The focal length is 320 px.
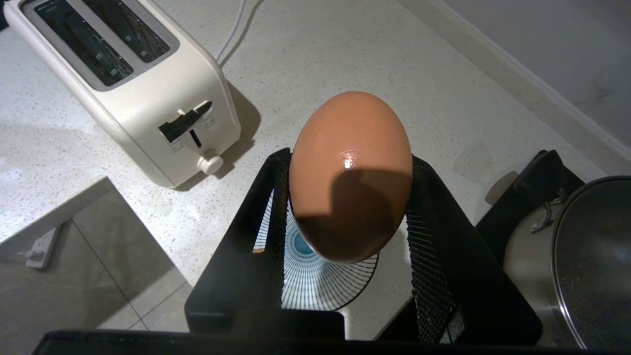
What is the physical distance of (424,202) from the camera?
9.6cm

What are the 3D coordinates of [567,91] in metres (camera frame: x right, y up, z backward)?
(0.369, 0.127, -0.463)

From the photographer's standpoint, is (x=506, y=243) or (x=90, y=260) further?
(x=90, y=260)

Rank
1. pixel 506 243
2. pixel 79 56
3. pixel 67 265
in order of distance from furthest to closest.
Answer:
pixel 67 265 > pixel 506 243 > pixel 79 56

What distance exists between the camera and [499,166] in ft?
1.489

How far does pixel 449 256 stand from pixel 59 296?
1.426 metres

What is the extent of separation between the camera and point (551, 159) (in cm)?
30.8

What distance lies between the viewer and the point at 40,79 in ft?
1.496

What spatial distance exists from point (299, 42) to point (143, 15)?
0.853 feet

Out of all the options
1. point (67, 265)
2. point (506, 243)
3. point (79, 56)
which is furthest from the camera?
point (67, 265)

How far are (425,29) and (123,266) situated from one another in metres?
1.211

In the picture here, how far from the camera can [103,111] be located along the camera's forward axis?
0.271m

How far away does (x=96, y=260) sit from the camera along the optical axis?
1142 mm

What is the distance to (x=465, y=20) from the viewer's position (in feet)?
1.674

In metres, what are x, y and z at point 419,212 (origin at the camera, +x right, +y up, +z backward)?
(0.032, -0.011, -0.100)

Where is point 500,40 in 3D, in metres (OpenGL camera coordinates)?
(0.287, 0.215, -0.492)

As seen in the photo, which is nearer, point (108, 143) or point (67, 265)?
point (108, 143)

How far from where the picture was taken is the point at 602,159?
46.3 centimetres

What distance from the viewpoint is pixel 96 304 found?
1090 mm

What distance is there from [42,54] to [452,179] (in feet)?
1.571

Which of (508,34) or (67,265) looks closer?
(508,34)

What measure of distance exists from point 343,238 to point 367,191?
1.8 cm

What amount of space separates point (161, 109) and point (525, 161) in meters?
0.478
